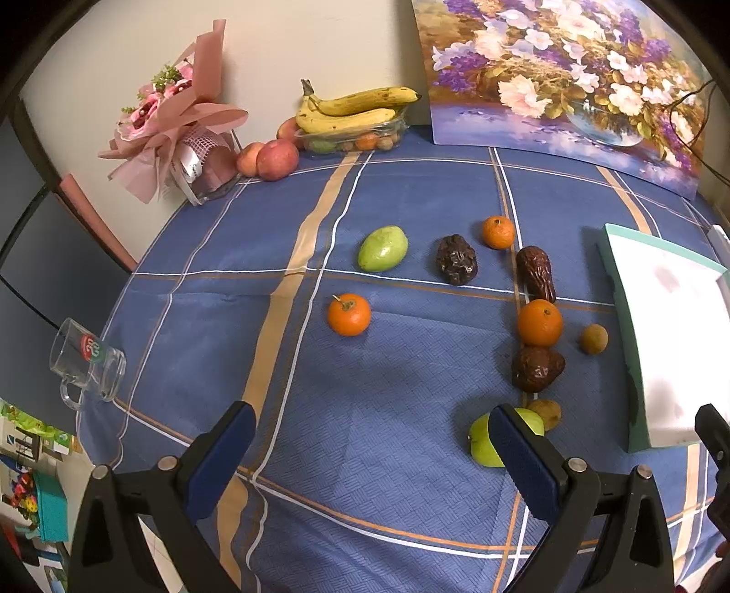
The image puts the spot at pixel (x=476, y=144) at a depth of 36.3 cm.
The actual distance between the spot at pixel (x=520, y=469) and the spot at pixel (x=255, y=220) is close to 41.2 cm.
The z-distance from the camera to the spot at pixel (x=255, y=220) is 36.5 cm.
In this image, the depth of the spot at pixel (x=545, y=210) is roughly 26.5 cm.
